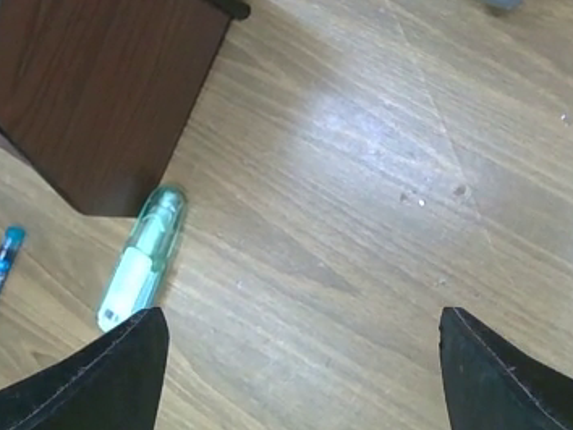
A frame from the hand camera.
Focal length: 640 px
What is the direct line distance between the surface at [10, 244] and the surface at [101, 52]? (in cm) 16.6 cm
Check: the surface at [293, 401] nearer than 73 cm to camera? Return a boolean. true
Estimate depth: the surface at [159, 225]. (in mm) Close to 342 mm.
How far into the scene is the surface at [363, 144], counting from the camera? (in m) About 0.311 m from the camera.
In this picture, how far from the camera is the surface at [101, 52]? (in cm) About 27.6 cm from the camera.
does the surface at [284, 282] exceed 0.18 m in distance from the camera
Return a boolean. true
